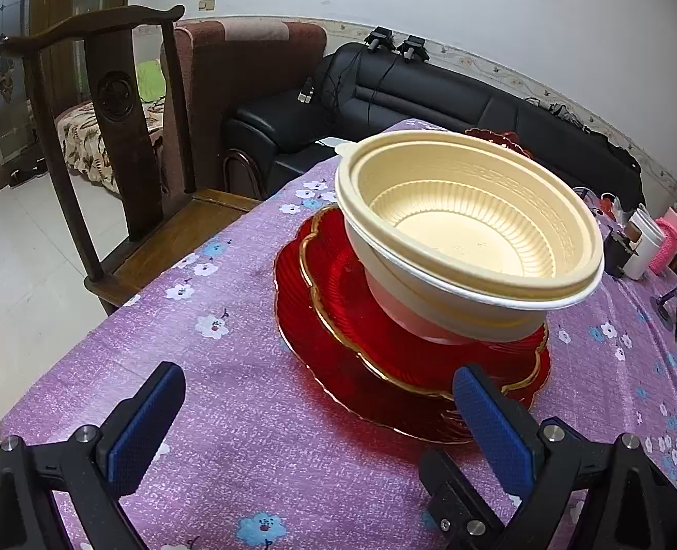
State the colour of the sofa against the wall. The sofa is black.
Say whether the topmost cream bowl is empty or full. It is empty.
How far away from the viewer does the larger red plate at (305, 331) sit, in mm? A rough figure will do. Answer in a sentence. It's roughly 161 mm from the lens.
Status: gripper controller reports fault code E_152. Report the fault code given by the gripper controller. The gripper controller's fault code is E_152.
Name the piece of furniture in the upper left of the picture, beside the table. It is a wooden chair with a carved back.
